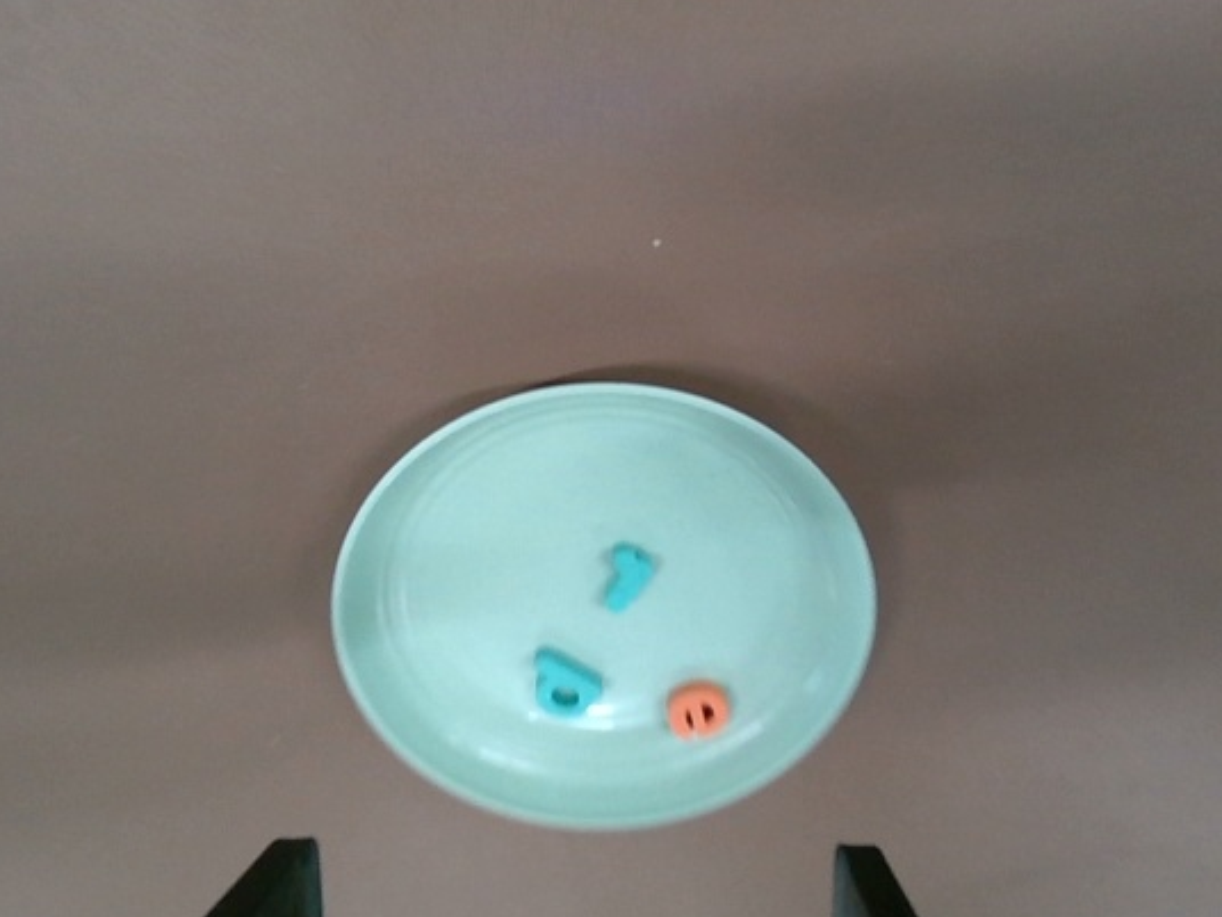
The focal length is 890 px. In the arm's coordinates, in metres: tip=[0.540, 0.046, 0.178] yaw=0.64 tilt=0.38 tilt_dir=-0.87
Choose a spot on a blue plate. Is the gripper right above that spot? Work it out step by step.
Blue plate: at (584, 550)
Going straight down, the gripper lands at: (594, 477)
Gap right in the picture ≈ -0.005 m
Gap up in the picture ≈ -0.031 m
Picture right, in the arm's axes = (cos(yaw), sin(yaw)) = (cos(0.64), sin(0.64)) = (0.802, 0.597)
Picture up, in the arm's axes = (-sin(yaw), cos(yaw)) = (-0.597, 0.802)
Move = gap right × picture right + gap up × picture up = -0.005 × (0.802, 0.597) + (-0.031) × (-0.597, 0.802) = (0.014, -0.028) m
Target = tip + move = (0.540, 0.046) + (0.014, -0.028) = (0.554, 0.018) m
Distance to move = √(0.014² + (-0.028)²) = 0.031 m
Lined up (within 0.02 m)? 0.031 ≥ 0.02, so no
